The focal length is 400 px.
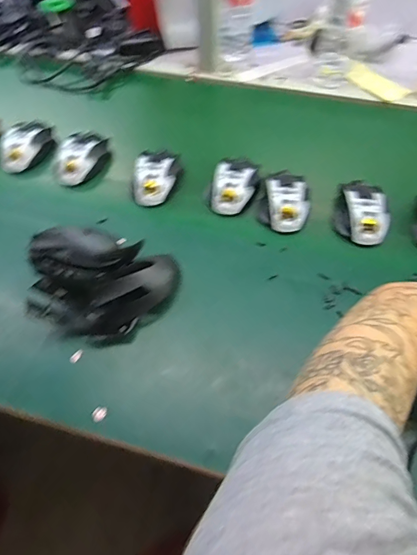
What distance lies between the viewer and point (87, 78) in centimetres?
78.9

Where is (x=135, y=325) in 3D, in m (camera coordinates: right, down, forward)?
(-0.088, 0.058, 0.481)

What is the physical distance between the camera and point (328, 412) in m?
0.190

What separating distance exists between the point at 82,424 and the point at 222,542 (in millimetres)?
314

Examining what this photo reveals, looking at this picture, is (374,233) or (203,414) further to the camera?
(374,233)

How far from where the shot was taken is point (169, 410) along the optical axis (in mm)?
438

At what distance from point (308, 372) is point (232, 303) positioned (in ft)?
0.830

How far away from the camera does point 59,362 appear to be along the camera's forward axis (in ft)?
1.498

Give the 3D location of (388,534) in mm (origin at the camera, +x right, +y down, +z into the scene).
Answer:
(65, 93, 145)

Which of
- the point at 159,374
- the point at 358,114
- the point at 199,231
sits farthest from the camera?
the point at 358,114

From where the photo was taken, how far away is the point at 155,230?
56.8 centimetres

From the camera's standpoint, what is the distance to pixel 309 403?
19.7cm

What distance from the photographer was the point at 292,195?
57.0cm

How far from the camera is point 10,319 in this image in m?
0.489

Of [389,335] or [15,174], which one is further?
[15,174]

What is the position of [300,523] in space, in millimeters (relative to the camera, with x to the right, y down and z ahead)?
(32, 86, 140)

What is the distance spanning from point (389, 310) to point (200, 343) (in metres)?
0.230

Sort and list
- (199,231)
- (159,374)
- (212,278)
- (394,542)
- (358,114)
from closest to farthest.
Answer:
(394,542), (159,374), (212,278), (199,231), (358,114)

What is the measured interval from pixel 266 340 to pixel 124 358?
0.169 m

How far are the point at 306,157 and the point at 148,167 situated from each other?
0.402 m

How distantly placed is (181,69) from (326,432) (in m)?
0.832

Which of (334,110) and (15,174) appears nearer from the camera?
(15,174)

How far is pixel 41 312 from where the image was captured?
1.490 ft
